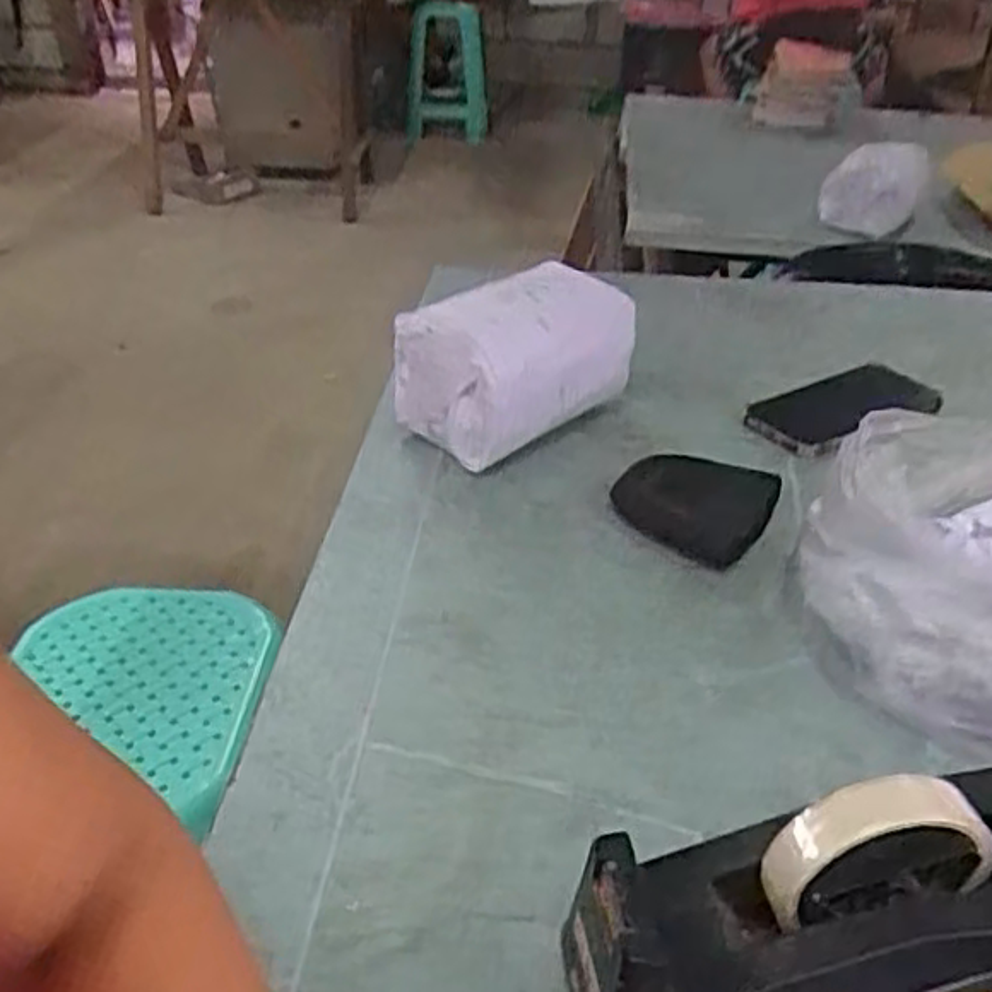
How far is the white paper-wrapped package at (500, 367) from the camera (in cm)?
82.0
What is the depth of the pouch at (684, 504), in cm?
74.0
